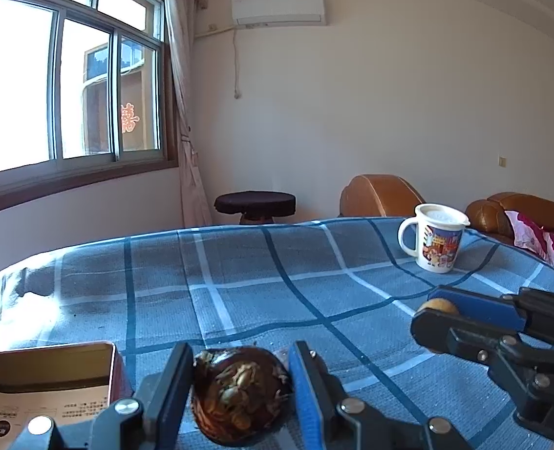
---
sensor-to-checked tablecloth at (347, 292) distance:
38.2 cm
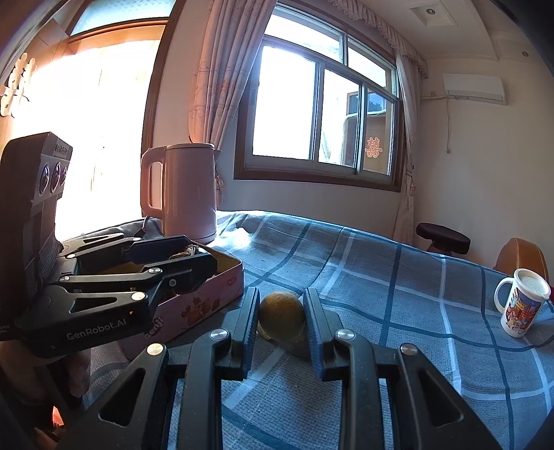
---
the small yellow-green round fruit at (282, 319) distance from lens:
10.2 cm
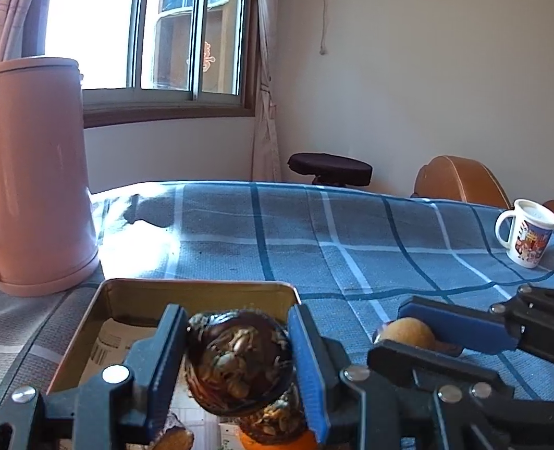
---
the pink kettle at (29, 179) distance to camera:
22.0 cm
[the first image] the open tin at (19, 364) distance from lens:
15.5 cm
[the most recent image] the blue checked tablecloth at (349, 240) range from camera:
42.4 cm
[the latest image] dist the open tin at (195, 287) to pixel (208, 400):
13.8 cm
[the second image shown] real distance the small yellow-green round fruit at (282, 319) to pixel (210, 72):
120.0 cm
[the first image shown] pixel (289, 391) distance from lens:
10.1 cm
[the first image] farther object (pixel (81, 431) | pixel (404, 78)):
Pixel (404, 78)
